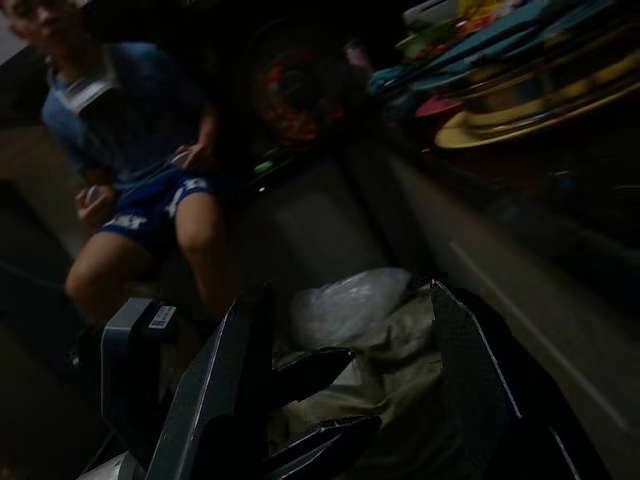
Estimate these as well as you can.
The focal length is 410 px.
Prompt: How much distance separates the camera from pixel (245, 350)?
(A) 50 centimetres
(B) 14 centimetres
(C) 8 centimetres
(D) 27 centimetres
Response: (C) 8 centimetres

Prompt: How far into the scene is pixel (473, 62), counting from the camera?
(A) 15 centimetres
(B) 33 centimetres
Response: (B) 33 centimetres

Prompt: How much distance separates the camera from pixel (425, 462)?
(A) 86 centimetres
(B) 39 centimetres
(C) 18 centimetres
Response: (A) 86 centimetres

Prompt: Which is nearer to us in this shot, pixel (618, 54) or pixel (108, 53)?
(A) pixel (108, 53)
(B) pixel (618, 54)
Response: (B) pixel (618, 54)

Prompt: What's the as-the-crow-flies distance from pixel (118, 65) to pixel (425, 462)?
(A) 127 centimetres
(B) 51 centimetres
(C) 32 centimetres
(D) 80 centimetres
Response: (A) 127 centimetres

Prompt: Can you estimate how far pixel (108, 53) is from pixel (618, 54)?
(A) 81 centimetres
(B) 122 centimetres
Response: (B) 122 centimetres

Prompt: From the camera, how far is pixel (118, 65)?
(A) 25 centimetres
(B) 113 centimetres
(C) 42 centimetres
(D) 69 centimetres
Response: (B) 113 centimetres

